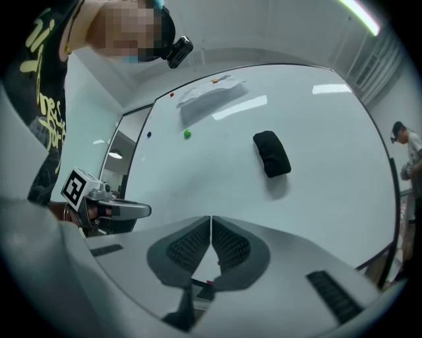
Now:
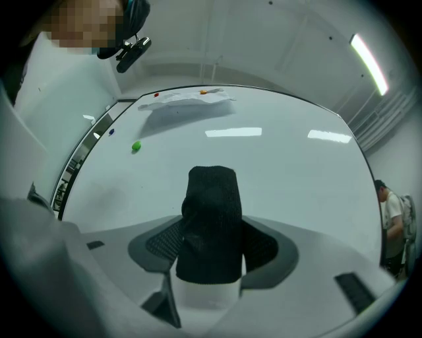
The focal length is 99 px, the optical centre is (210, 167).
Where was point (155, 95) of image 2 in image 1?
[171, 95]
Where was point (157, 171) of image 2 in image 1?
[216, 141]
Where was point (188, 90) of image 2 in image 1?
[199, 82]
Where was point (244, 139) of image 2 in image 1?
[264, 107]
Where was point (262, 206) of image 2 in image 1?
[288, 141]
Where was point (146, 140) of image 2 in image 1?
[192, 128]
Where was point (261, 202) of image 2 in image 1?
[287, 139]
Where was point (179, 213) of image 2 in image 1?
[244, 158]
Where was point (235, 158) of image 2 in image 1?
[263, 120]
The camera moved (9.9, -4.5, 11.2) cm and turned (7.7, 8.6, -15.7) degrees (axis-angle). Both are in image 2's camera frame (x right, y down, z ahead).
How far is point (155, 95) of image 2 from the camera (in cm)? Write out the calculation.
Match in image 1: (171, 95)
Lens distortion: too large to triangulate
Depth ≈ 43.4 cm
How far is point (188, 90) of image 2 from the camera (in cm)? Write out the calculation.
Match in image 1: (199, 82)
Lens distortion: too large to triangulate
Depth ≈ 41.7 cm
